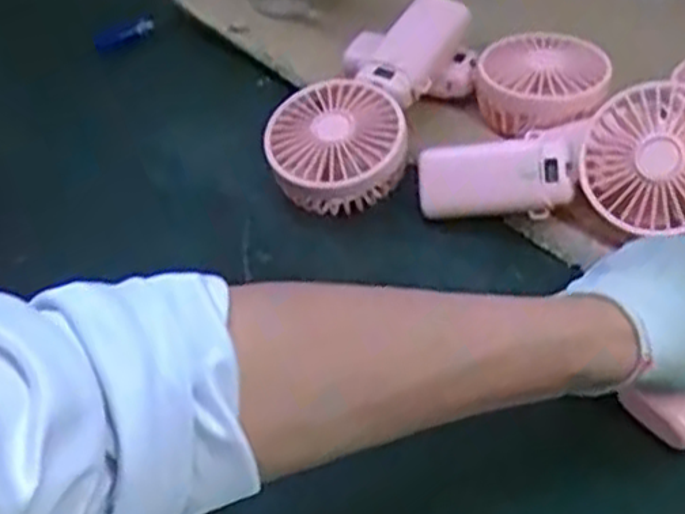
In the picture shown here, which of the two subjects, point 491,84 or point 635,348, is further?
point 491,84

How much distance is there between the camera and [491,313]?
0.36 metres

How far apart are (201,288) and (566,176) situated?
0.937ft

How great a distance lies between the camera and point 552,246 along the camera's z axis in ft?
1.77

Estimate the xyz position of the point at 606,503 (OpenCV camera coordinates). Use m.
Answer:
(0.121, 0.113, 0.417)

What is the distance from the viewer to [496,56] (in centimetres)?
60.1

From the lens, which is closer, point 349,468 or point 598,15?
point 349,468

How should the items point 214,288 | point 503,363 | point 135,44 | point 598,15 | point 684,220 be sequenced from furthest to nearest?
point 598,15 > point 135,44 > point 684,220 > point 503,363 > point 214,288

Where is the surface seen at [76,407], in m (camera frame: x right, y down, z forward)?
(-0.077, 0.044, 0.266)

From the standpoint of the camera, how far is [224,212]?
1.921 feet

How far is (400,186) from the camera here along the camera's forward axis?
21.79 inches

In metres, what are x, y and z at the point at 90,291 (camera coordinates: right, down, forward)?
(-0.086, 0.012, 0.311)

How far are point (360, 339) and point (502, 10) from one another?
22.23 inches

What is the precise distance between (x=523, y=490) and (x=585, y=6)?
1.760ft

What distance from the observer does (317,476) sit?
1.396ft

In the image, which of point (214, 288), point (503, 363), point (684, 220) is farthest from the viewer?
point (684, 220)

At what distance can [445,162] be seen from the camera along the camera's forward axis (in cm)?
52.7

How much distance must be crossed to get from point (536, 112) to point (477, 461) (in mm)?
247

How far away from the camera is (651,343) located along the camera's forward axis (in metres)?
0.39

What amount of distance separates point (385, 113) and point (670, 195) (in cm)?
17.0

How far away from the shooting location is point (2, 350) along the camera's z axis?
0.28 metres

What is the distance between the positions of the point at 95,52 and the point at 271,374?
43.0 cm

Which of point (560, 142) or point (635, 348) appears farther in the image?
point (560, 142)
